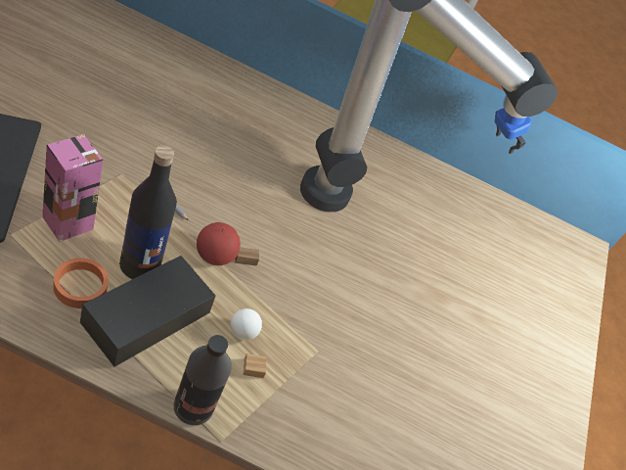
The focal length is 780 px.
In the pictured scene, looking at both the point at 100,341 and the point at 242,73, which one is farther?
the point at 242,73

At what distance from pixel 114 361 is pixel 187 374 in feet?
0.546

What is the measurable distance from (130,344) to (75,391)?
852mm

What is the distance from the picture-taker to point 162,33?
1912mm

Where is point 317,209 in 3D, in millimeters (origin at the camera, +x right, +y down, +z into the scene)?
(10, -56, 1685)

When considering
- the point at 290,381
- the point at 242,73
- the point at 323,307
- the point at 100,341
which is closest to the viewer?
the point at 100,341

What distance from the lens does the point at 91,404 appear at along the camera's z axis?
6.673ft

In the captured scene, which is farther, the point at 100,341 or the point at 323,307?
the point at 323,307

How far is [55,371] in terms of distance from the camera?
4.263 ft

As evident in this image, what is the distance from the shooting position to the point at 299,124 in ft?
6.066

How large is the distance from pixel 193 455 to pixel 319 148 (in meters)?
0.910

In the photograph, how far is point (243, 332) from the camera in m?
1.385

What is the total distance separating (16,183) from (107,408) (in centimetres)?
78.6

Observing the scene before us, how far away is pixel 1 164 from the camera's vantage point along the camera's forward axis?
1.499m

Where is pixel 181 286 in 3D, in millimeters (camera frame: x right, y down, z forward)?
(-234, 91, 1385)

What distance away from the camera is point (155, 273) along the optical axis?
1.385 meters

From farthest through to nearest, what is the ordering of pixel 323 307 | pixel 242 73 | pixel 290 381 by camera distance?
1. pixel 242 73
2. pixel 323 307
3. pixel 290 381

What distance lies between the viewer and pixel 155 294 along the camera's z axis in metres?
1.358

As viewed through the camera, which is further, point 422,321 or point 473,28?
point 422,321

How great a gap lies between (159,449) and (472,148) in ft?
3.600

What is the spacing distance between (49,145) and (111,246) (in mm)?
235

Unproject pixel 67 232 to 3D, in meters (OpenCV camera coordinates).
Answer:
(-0.450, -0.004, 1.433)

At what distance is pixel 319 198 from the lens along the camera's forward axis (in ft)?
5.463
